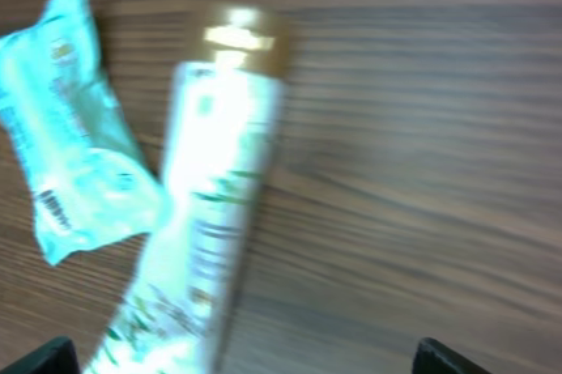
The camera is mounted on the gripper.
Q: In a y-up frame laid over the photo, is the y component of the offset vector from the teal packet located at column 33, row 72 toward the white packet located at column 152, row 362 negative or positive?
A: negative
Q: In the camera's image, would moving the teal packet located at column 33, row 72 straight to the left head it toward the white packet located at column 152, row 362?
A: no
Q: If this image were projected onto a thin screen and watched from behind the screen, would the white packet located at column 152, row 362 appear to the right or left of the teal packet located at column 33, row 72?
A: left
